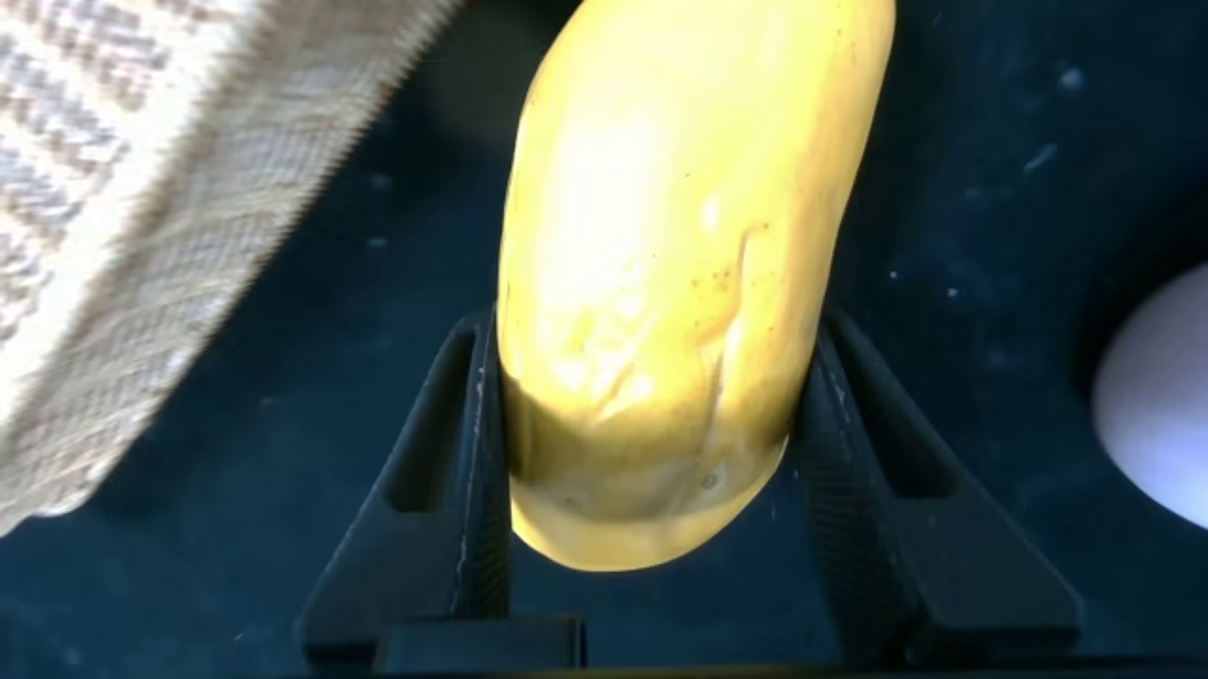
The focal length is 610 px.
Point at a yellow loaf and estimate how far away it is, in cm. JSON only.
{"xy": [703, 102], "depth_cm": 8.0}
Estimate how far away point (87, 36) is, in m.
0.153
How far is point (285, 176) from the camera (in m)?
0.145
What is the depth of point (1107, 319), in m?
0.147
